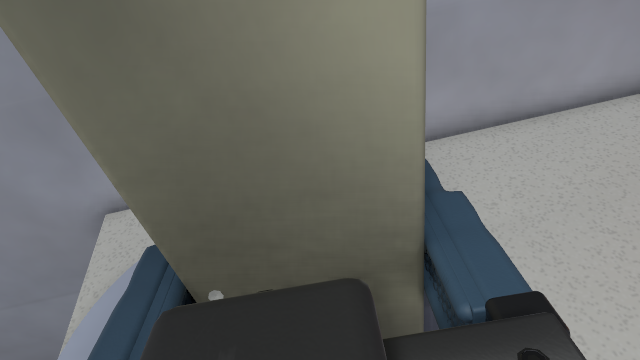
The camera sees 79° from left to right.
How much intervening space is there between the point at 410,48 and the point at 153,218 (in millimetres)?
67

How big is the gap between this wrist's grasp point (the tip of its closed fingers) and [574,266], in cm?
28.7

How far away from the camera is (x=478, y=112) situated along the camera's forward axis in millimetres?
456

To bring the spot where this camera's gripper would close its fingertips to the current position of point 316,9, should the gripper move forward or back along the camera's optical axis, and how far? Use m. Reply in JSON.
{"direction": "back", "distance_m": 0.095}

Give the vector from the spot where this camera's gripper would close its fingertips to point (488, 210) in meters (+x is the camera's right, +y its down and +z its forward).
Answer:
(0.171, 0.020, 0.227)

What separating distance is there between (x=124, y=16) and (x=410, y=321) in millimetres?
119

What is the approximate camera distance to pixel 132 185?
84 mm

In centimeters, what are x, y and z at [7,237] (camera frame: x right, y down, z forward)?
(-38.5, 7.1, 48.2)

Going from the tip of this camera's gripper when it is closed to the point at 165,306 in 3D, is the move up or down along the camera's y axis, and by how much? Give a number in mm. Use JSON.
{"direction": "down", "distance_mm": 23}

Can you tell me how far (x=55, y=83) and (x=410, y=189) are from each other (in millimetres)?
74

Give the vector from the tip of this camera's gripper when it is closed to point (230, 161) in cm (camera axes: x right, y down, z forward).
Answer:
(-1.4, -1.4, -7.6)

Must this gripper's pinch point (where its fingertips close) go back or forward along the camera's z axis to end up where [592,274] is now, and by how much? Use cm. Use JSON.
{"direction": "forward", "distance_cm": 16.5}

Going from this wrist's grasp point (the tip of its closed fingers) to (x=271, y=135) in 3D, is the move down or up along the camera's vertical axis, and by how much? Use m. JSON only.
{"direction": "up", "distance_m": 0.019}

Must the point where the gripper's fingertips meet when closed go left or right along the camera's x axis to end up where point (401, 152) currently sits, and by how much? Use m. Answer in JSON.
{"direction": "right", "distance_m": 0.022}

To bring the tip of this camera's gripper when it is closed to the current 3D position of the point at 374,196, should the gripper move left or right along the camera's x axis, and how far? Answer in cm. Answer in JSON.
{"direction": "right", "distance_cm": 1.8}

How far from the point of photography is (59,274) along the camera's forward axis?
1.786 ft

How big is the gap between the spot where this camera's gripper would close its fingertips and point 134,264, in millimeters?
296

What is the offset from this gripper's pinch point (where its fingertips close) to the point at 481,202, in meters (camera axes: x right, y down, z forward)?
(0.168, 0.013, 0.236)

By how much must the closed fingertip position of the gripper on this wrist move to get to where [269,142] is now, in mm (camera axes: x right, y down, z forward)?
(-5, -18, -78)

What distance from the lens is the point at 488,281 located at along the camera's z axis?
0.291ft
